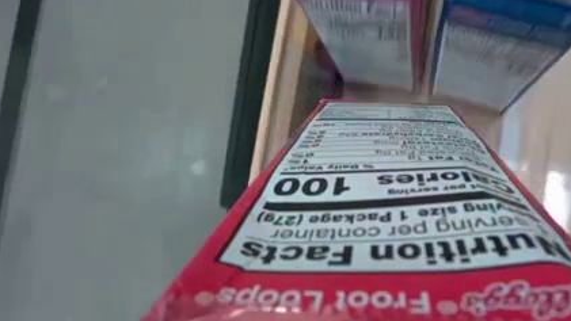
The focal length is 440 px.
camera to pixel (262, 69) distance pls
about 25.9 cm
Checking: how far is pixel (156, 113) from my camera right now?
about 122.7 cm
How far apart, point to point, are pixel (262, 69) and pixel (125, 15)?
about 118.1 cm
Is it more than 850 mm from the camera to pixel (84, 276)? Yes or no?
yes
